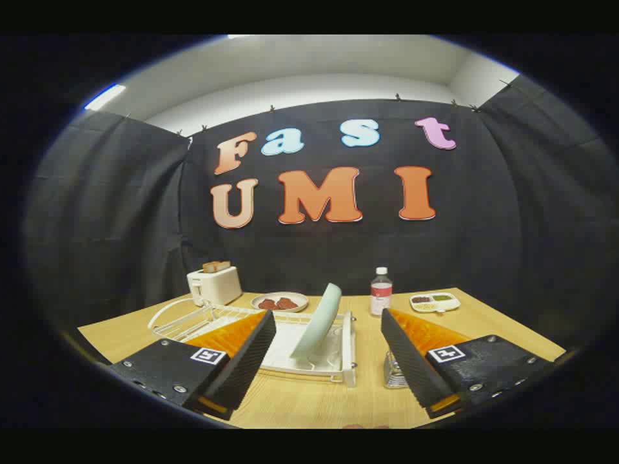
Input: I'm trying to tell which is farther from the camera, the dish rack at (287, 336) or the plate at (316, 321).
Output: dish rack
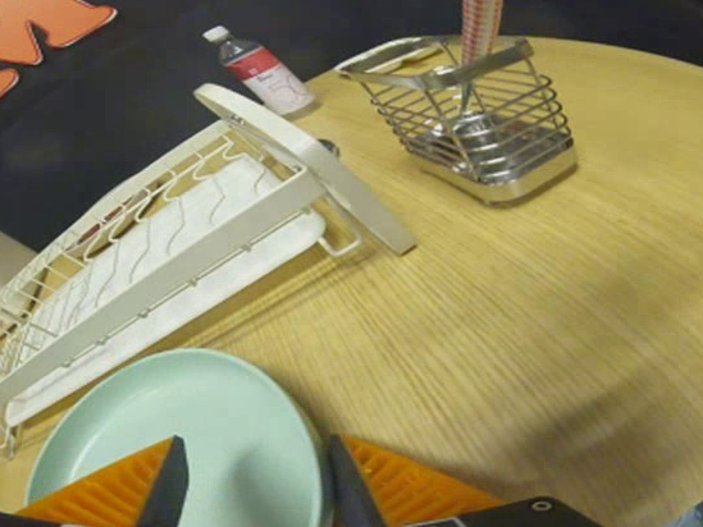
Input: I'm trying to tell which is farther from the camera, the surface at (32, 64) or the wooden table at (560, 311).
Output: surface at (32, 64)
